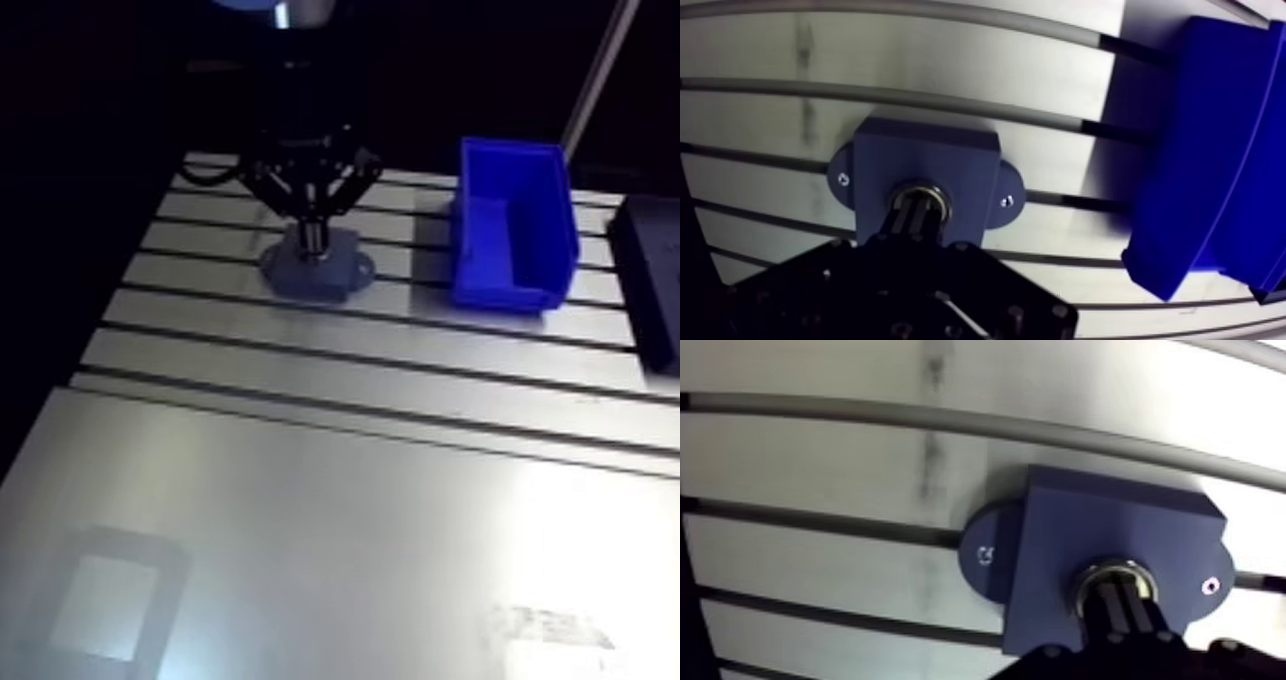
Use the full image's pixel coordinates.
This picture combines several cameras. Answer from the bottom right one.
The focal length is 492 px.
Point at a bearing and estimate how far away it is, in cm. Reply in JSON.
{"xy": [1114, 569], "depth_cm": 17.4}
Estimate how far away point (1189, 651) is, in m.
0.13
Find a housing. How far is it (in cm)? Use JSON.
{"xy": [1113, 542], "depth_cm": 17.5}
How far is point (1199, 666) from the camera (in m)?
0.12
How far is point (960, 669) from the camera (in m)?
0.24
